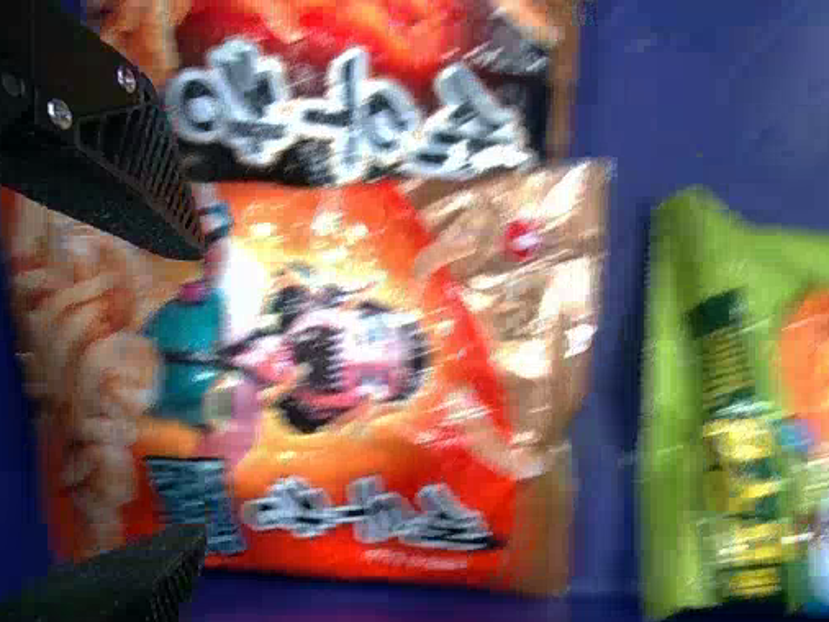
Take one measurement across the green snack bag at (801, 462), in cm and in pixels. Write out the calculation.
Real size ≈ 14.4 cm
Edges: (801, 231), (801, 611)
Size in pixels = 611 - 231 = 380 px
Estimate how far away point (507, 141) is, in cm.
24.3
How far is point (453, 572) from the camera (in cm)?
25.8
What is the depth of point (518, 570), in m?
0.26
